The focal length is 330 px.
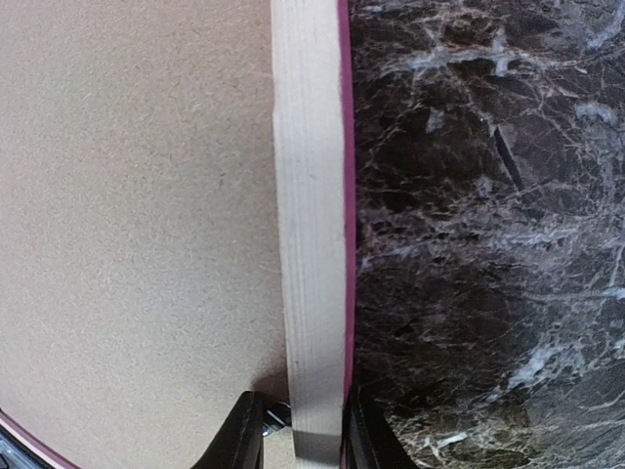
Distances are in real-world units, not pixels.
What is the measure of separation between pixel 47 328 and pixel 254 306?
0.114 meters

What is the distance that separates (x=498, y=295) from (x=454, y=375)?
1.13 inches

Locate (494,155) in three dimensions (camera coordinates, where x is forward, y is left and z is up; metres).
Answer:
(0.073, -0.048, 0.020)

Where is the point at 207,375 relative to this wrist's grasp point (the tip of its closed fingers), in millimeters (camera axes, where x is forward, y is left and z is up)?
(9, 33, 5)

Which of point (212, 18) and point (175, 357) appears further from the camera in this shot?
point (175, 357)

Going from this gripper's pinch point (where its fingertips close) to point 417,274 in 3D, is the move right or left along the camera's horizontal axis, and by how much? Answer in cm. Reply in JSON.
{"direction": "right", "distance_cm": 3.0}

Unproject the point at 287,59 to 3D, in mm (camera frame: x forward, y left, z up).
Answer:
(61, 3, 35)

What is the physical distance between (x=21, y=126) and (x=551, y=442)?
0.797 feet

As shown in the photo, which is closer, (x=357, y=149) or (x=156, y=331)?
(x=357, y=149)

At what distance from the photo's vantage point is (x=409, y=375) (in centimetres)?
9.3

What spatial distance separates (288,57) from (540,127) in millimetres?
64

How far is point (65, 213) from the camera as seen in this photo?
101mm

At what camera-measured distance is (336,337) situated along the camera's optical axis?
0.240 feet

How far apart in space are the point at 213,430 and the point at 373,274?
0.282ft

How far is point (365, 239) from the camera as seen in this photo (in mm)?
86

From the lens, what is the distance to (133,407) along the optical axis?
119 millimetres

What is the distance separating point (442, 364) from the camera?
89 mm

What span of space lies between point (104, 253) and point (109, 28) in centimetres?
7.5

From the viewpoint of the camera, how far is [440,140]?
75 mm

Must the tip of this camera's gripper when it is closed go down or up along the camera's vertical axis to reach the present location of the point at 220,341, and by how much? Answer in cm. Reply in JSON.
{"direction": "up", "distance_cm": 1.9}

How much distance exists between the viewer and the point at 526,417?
0.086 m

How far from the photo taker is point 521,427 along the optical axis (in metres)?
0.088

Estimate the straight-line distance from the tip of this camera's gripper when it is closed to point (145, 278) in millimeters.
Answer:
64

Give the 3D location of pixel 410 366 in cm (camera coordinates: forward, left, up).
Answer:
(9.2, -3.2, -4.0)

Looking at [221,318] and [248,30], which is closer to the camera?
[248,30]
